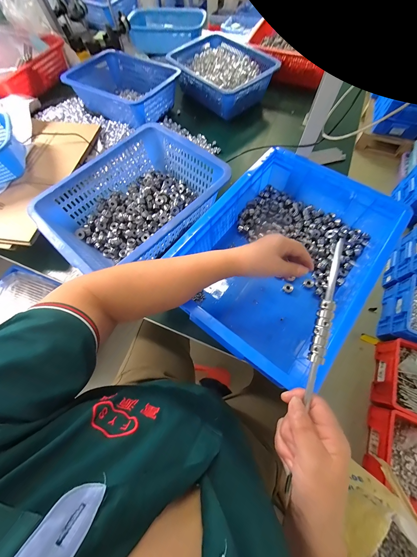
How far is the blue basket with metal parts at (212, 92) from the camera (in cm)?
69.1
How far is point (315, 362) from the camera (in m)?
0.249
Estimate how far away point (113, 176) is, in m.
0.417
